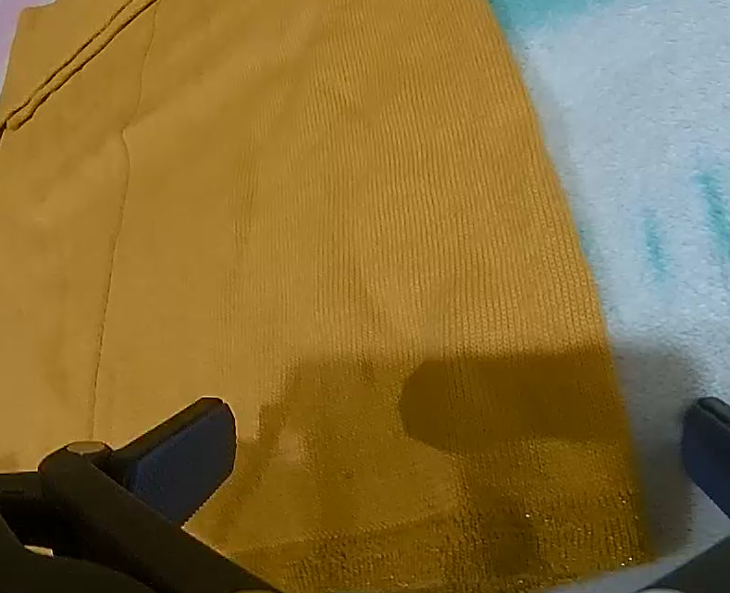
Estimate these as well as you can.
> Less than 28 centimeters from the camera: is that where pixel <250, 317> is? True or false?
True
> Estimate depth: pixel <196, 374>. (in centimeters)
~21.5 centimeters
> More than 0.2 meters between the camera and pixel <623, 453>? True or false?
False
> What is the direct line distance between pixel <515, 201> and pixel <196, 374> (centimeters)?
~11.4 centimeters
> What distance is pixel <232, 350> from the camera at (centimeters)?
~20.7 centimeters
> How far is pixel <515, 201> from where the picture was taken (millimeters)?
~162 millimeters
